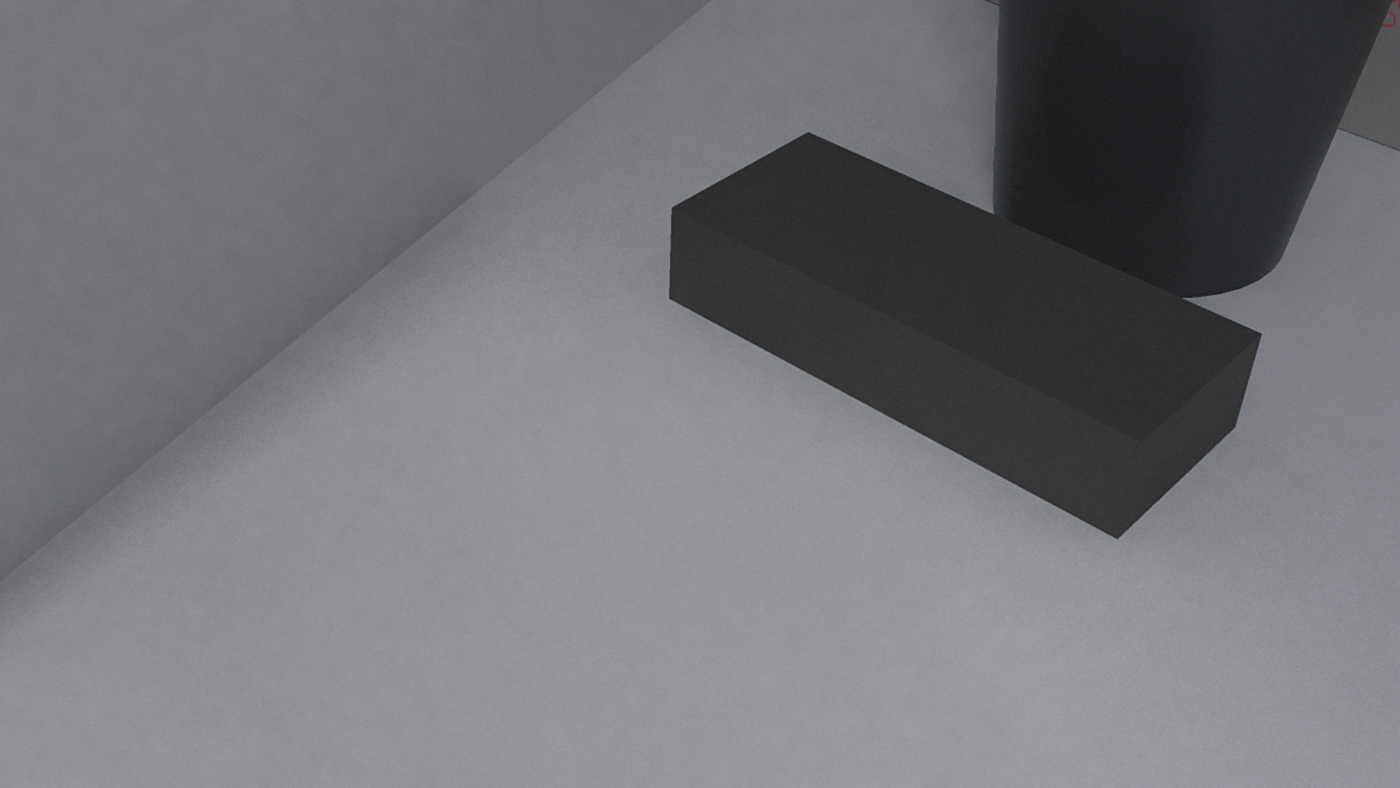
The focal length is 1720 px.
The camera sees the surface at 1240,615 at a depth of 25.2 centimetres.
The distance between the lens and the surface at 129,434 is 26.5 centimetres.
From the lens, the block at 964,327 is about 27.4 centimetres away.
The front-to-back separation from the surface at 1334,104 back to the surface at 927,152 is 5.9 centimetres.
From the surface at 1334,104 to the block at 964,327 it is 8.2 centimetres.
The estimated distance from the surface at 1240,615 to the surface at 993,439 is 4.6 centimetres.
The vector from the surface at 129,434 to the surface at 1038,177 has a length of 16.5 centimetres.
